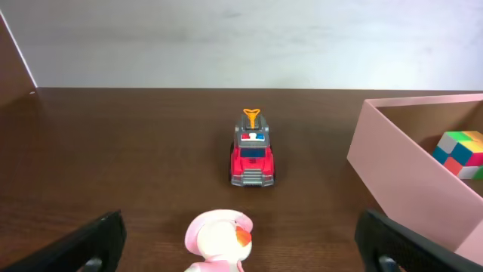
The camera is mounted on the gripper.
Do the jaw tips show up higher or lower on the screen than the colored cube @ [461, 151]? Lower
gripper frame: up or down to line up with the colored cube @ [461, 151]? Down
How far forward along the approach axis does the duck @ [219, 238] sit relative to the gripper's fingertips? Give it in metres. Approx. 0.093 metres
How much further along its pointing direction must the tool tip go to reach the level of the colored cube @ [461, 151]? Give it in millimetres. Approx. 222 millimetres
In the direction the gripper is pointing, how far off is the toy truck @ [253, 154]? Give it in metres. Approx. 0.207 metres
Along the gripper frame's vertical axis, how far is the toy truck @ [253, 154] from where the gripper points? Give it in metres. Down by 0.090 metres
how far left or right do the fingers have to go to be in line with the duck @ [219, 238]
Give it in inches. Left by 0.8 inches
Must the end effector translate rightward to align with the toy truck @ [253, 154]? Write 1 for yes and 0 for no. 1
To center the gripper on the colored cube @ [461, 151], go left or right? Right
